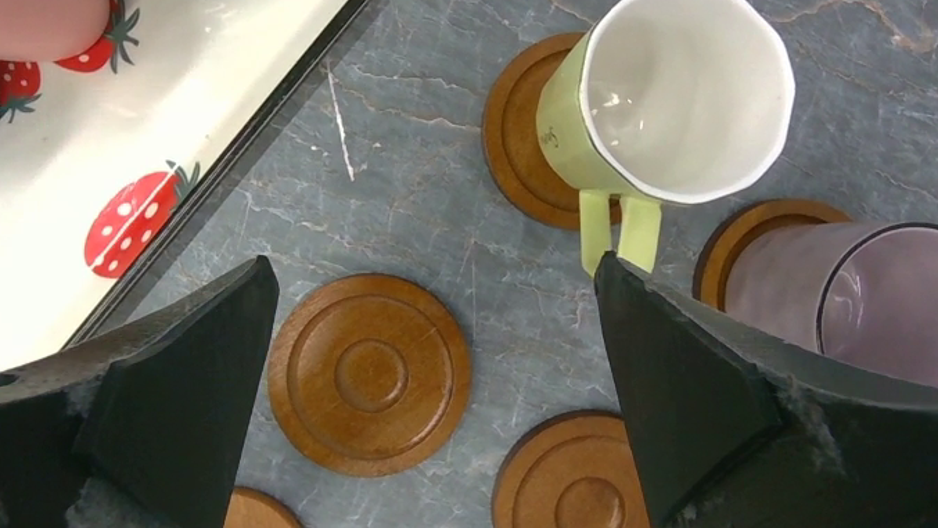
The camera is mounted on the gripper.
What is the Euclidean distance from the gripper fingertips to the coaster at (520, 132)? (in centimetres)
=> 19.4 cm
Fingertips: closer than 12 cm to the lilac cup at (897, 305)? Return a boolean.
=> false
Sideways move to line up with the yellow-green cup at (685, 90), please. (in centimetres)
=> right 11.7 cm
